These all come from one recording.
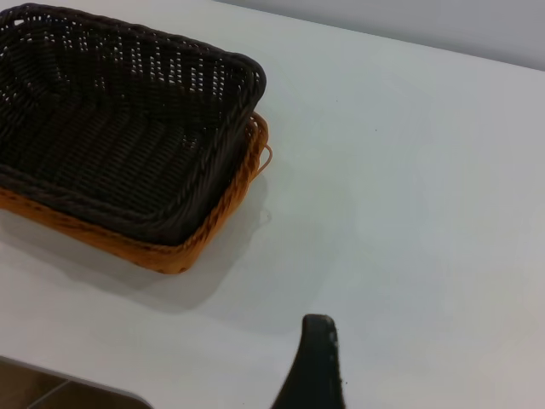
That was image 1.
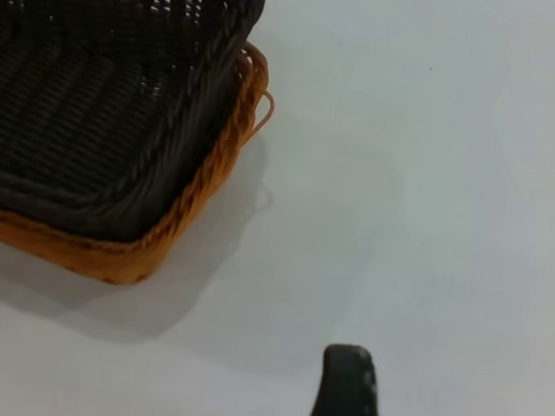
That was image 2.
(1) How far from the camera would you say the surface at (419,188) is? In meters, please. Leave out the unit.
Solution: 0.590
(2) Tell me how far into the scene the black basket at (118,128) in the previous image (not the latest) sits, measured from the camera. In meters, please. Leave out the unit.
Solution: 0.610
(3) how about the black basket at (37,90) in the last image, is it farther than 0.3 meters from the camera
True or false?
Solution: true
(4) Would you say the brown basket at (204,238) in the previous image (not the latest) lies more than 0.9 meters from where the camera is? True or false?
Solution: false
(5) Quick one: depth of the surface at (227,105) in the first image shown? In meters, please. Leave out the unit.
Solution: 0.547
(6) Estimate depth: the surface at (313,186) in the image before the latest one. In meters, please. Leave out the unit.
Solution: 0.608
